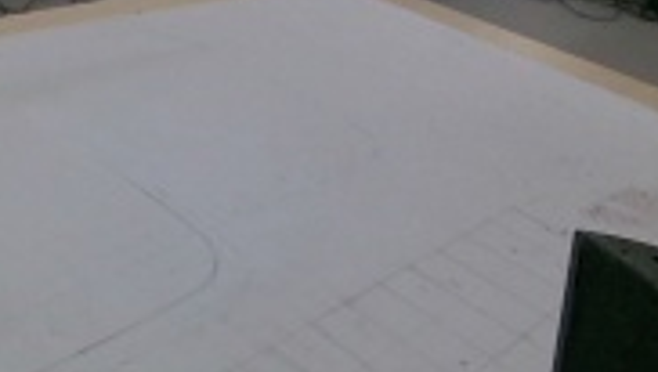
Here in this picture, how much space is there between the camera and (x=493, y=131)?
44.2 centimetres

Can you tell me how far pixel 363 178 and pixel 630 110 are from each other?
220 millimetres

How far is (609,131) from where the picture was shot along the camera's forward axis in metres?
0.473

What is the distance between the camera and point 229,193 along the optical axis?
1.084 ft

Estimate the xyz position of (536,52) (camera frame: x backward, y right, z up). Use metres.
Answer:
(-0.605, 0.144, 0.095)

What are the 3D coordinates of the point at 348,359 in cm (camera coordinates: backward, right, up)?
(-25.7, 0.6, -5.6)

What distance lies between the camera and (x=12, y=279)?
250 millimetres

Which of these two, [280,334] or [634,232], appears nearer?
[280,334]

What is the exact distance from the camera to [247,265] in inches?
11.33

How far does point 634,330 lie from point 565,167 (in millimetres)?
340

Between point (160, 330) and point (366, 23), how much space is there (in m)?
0.362

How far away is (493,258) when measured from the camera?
33.1 cm

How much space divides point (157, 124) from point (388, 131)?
0.119 meters

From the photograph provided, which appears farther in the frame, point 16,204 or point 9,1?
point 9,1

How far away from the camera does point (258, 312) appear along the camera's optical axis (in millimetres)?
266

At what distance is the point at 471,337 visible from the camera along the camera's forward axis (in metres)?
0.282

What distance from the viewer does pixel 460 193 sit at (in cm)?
37.5

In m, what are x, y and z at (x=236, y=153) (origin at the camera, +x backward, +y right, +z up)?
(-0.361, -0.043, 0.015)

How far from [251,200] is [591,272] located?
236mm

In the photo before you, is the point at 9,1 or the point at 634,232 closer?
the point at 634,232

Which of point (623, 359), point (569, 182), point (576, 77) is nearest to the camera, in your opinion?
point (623, 359)

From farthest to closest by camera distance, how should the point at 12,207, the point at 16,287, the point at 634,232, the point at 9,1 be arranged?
the point at 9,1 > the point at 634,232 > the point at 12,207 > the point at 16,287

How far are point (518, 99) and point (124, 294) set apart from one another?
0.304 metres
